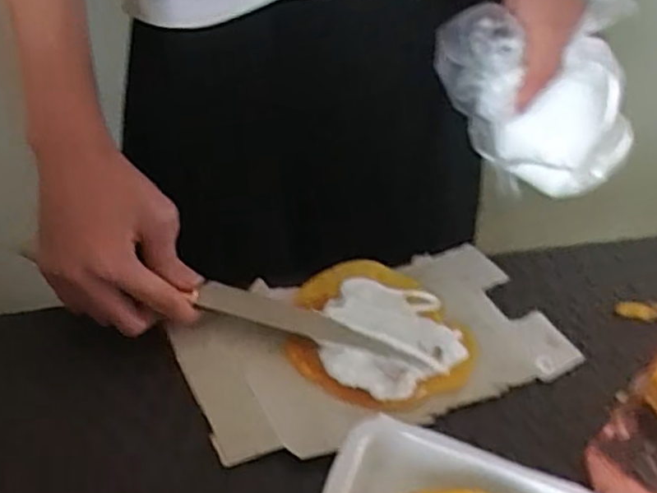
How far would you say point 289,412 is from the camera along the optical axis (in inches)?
16.12

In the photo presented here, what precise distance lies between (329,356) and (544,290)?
205mm

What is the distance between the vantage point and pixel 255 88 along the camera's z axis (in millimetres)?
540

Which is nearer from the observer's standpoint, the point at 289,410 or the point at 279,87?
the point at 289,410

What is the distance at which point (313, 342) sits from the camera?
0.461 m

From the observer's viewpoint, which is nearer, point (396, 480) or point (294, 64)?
point (396, 480)

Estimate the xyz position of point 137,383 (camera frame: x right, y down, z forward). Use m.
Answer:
(-0.126, 0.091, 0.412)

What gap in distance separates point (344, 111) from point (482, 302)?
191 millimetres

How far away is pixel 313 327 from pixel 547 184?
0.178 m

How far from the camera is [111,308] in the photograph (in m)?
0.410

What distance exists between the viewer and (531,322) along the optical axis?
52.0 centimetres

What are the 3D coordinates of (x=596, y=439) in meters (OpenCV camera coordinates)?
(0.156, 0.118, 0.430)

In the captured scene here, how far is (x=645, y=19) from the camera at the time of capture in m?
1.135

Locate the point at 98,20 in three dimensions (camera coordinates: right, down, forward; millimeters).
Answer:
(-192, -187, 532)

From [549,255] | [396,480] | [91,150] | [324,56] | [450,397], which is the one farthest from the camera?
[549,255]

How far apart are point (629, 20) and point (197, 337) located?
3.125 feet

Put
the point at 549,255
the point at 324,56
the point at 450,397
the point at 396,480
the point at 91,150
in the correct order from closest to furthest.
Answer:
the point at 396,480 < the point at 91,150 < the point at 450,397 < the point at 324,56 < the point at 549,255

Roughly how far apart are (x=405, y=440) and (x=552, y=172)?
196mm

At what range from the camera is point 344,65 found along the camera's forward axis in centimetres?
53.6

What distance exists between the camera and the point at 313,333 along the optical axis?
467 mm

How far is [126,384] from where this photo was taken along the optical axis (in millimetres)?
411

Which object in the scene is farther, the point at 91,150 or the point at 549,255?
the point at 549,255

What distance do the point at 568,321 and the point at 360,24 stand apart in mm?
273
